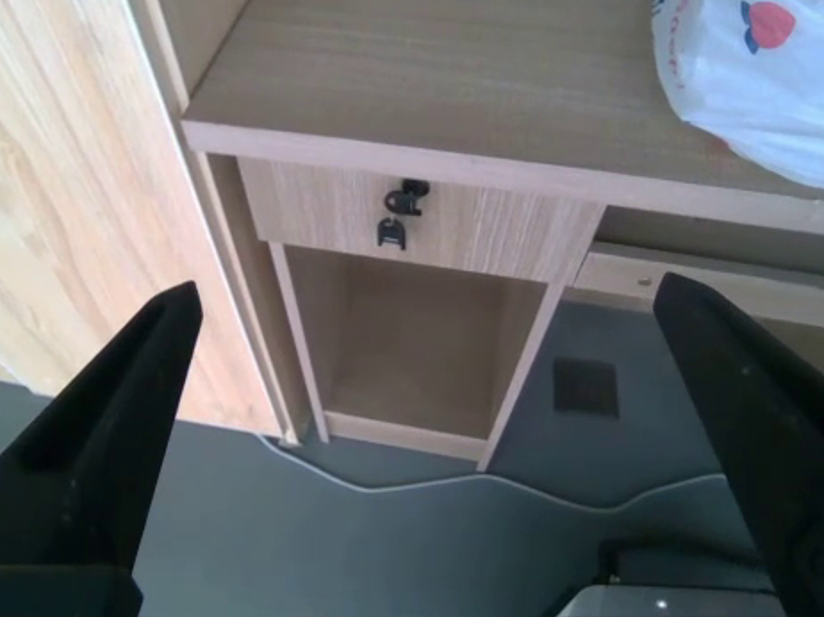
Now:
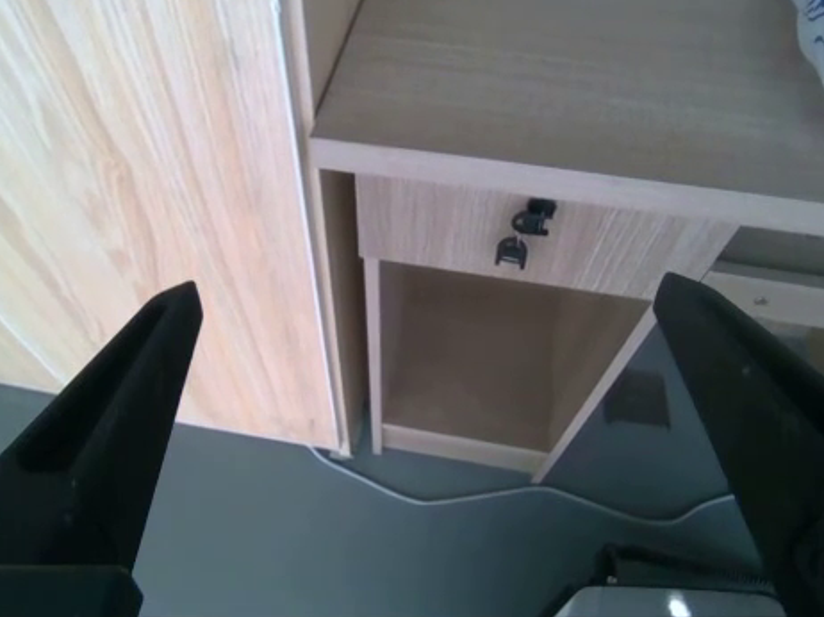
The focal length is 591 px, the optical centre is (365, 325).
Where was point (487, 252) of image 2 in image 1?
[372, 233]
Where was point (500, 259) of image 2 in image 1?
[382, 240]
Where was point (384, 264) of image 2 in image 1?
[289, 248]
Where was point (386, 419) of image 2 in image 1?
[327, 407]
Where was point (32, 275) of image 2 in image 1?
out of view
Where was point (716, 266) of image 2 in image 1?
[595, 247]
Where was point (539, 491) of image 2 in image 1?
[484, 479]
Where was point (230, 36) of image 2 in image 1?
[88, 19]
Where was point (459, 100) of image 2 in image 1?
[332, 83]
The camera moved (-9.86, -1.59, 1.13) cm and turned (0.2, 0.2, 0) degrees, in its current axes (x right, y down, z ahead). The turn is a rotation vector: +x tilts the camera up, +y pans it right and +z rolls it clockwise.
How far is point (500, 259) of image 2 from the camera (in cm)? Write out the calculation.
Match in image 1: (382, 240)
Lens distortion: small
Corrected for the turn = (382, 240) rotated by (-0.2, -0.2, 0) degrees = (380, 242)
Parallax in x = 380 - 500 = -120 px
Pixels from centre = 380 - 365 = 15 px
Depth = (focal length × move right - pixels from centre × move ahead) / parallax = (591 × (-9.86) - 15 × 1.13) / (-120) = (-5827.26 - 16.95) / (-120) = -5844.21 / (-120) = 48.7 cm
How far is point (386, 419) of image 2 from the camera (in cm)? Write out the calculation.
Match in image 1: (327, 407)
Lens distortion: small
Corrected for the turn = (327, 407) rotated by (-0.2, -0.2, 0) degrees = (325, 409)
Parallax in x = 325 - 386 = -61 px
Pixels from centre = 325 - 365 = -40 px
Depth = (focal length × move right - pixels from centre × move ahead) / parallax = (591 × (-9.86) - (-40) × 1.13) / (-61) = (-5827.26 - (-45.2)) / (-61) = -5782.06 / (-61) = 94.8 cm
